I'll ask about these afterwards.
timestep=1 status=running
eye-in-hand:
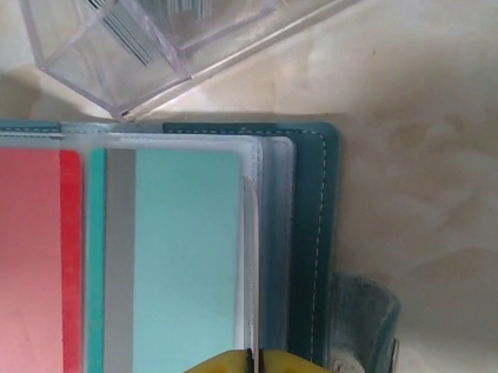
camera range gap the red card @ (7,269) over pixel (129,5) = 6.2 centimetres
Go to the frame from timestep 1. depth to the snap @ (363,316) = 12.2 centimetres
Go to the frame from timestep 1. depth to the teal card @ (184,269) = 13.6 centimetres
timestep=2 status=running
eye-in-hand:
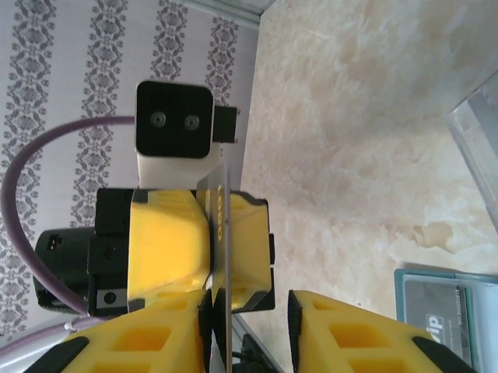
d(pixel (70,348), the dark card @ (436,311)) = 29.6 centimetres
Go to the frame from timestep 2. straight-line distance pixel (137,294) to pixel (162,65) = 72.8 centimetres
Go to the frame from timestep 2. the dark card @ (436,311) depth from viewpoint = 26.6 centimetres
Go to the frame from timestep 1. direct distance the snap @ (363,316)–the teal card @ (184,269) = 5.2 centimetres
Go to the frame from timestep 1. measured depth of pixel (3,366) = 16.4 centimetres
